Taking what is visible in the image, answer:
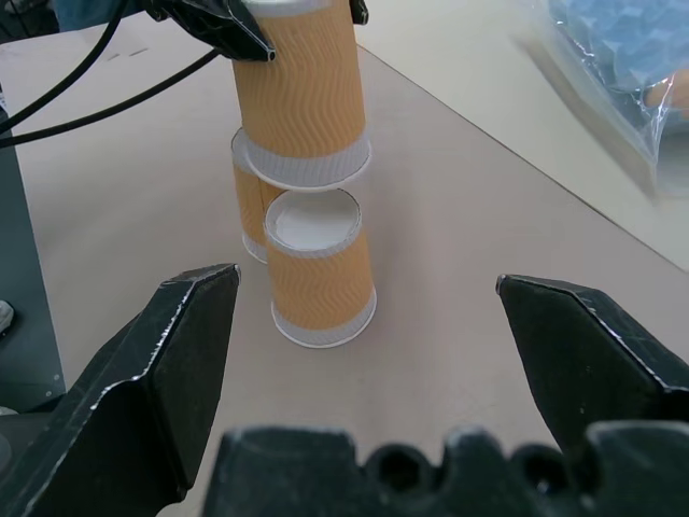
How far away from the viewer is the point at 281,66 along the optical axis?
0.569ft

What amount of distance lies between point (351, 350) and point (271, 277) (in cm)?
7.1

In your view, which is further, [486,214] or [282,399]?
[486,214]

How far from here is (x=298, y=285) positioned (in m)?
0.228

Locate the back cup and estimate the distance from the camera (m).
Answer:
(249,209), 0.276 m

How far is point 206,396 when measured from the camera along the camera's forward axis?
7.6 cm

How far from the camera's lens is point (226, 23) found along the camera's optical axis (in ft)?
0.527

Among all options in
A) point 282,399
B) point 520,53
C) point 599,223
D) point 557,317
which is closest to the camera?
point 557,317

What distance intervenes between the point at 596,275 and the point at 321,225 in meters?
0.209

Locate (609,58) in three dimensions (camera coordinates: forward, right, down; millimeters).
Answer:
(393, 250, -183)

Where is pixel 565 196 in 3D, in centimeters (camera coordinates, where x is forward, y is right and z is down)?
(35.1, 18.6, -4.9)

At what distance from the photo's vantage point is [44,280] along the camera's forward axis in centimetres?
29.8

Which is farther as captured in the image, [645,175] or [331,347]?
[645,175]

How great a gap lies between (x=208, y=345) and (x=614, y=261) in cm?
32.0

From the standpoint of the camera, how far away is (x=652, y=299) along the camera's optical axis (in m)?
0.285

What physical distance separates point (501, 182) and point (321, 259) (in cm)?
21.9

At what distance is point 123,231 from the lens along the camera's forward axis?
12.96 inches

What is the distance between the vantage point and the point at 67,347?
264 millimetres
